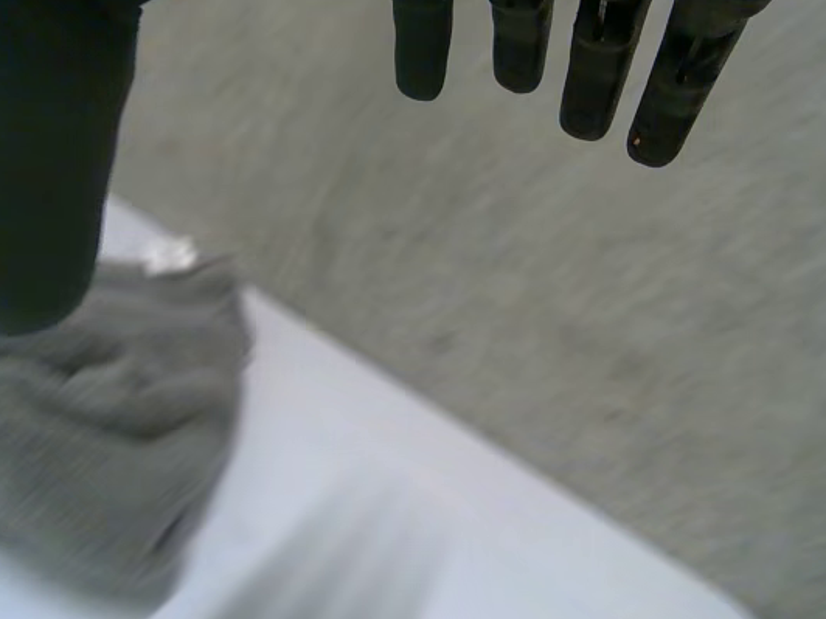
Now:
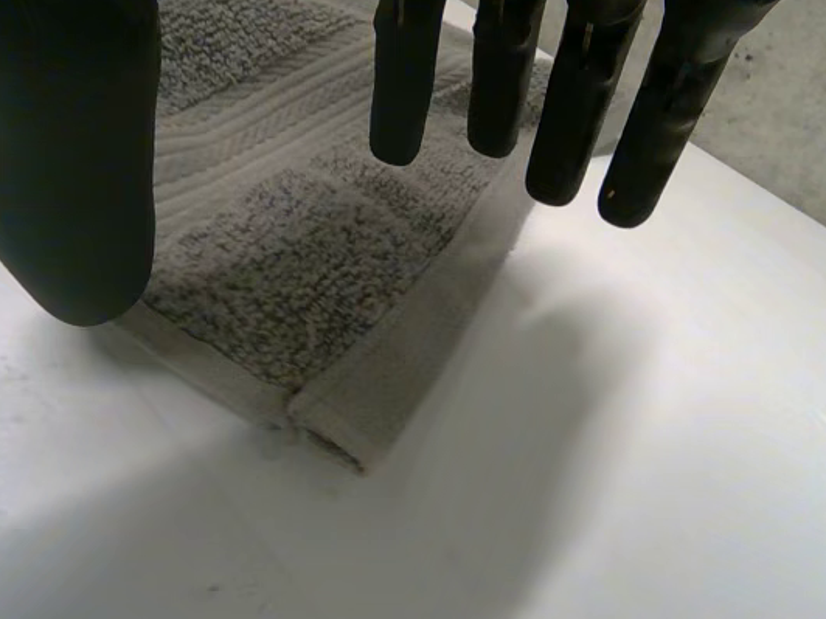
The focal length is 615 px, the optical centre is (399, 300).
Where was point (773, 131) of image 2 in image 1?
[466, 387]
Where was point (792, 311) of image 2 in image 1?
[482, 553]
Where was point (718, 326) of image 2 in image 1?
[433, 589]
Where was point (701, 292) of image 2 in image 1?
[421, 559]
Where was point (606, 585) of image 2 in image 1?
out of view
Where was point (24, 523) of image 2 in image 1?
out of view
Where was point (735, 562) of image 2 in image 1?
out of view
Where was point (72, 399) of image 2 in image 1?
out of view
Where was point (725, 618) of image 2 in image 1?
out of view
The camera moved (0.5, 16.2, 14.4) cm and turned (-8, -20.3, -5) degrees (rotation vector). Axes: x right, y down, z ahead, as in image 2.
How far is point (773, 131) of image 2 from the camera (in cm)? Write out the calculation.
In image 1: (466, 387)
Lens distortion: small
Without the rotation = (466, 387) rotated by (8, 20.3, 5) degrees = (699, 321)
Shift in y = 321 − 131 = 190 px
Pixels from centre = 321 − 300 = 21 px
Depth = (focal length × move down − pixels from centre × move ahead) / shift = (615 × 16.2 − 21 × 14.4) / 190 = (9963 − 302.4) / 190 = 9660.6 / 190 = 50.8 cm
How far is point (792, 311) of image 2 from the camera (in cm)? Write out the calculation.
In image 1: (482, 553)
Lens distortion: small
Without the rotation = (482, 553) rotated by (8, 20.3, 5) degrees = (694, 495)
Shift in y = 495 − 311 = 184 px
Pixels from centre = 495 − 300 = 195 px
Depth = (focal length × move down − pixels from centre × move ahead) / shift = (615 × 16.2 − 195 × 14.4) / 184 = (9963 − 2808) / 184 = 7155 / 184 = 38.9 cm
